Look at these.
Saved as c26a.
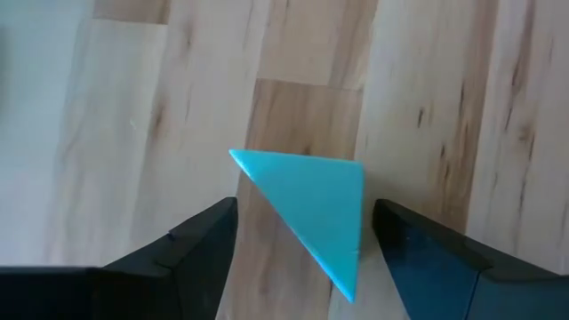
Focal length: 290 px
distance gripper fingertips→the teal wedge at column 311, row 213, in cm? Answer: The gap from the gripper tips to the teal wedge at column 311, row 213 is around 3.1 cm.
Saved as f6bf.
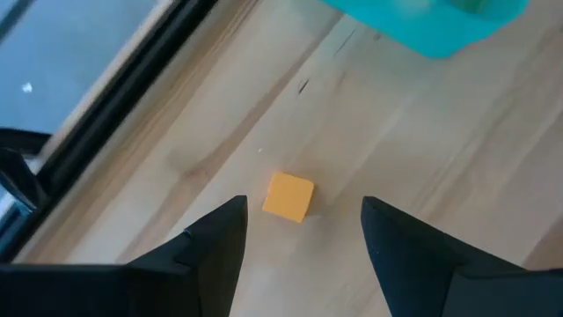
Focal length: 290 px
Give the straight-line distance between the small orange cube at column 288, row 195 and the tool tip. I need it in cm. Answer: Distance from the fingertips to the small orange cube at column 288, row 195: 9.1 cm.
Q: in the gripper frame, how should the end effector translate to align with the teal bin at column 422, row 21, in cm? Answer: To line the gripper up with the teal bin at column 422, row 21, it should move 8.2 cm right and 7.9 cm up.
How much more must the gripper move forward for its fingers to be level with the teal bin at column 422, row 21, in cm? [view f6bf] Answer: The forward offset of the teal bin at column 422, row 21 from the gripper's fingertips along the tool axis is 11.3 cm.
